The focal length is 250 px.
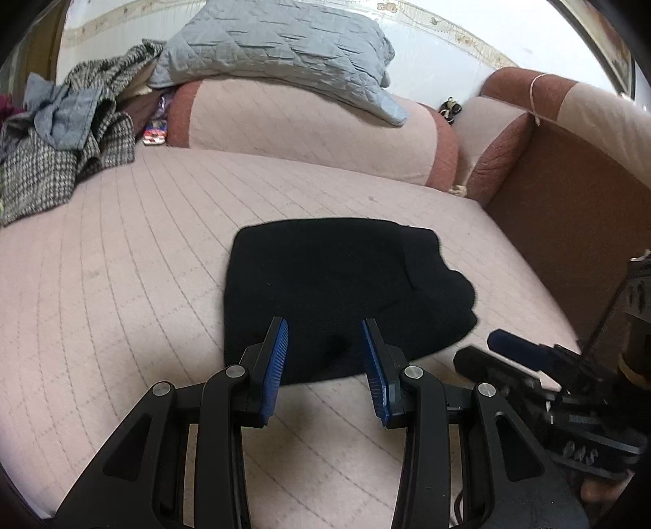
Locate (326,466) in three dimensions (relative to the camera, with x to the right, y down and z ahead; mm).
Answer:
(3, 125, 119)

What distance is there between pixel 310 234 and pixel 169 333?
14.0 centimetres

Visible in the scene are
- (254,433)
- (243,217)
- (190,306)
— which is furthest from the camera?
(243,217)

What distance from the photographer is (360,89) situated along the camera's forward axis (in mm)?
437

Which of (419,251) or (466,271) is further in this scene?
(466,271)

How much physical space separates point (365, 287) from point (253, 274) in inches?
3.28

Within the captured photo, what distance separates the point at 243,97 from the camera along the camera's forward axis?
1.501 feet

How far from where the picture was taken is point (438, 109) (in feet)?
2.303

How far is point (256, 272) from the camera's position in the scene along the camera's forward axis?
0.180 m

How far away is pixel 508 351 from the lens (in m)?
0.138

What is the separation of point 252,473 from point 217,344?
9.8cm

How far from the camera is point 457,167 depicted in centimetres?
60.6

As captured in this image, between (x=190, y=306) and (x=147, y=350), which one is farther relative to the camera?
(x=190, y=306)

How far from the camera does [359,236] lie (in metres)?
0.212

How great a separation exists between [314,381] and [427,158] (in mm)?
590

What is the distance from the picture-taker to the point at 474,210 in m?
0.550

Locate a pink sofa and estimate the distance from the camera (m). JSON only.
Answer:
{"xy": [122, 265], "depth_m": 0.194}

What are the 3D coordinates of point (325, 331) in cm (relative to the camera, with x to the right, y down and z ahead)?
(0.2, 4.1, 15.3)
